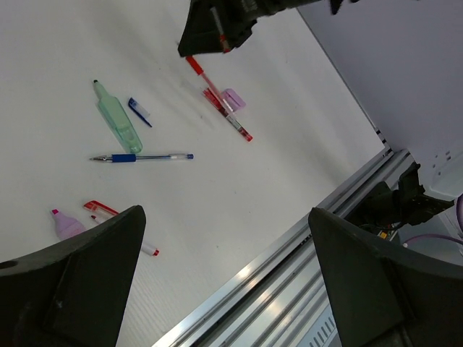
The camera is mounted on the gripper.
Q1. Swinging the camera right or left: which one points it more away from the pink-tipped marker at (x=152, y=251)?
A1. Right

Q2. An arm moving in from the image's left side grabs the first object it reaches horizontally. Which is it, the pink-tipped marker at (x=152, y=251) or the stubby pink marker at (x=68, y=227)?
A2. The stubby pink marker

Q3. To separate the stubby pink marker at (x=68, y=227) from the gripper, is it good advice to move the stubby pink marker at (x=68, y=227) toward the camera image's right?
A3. No

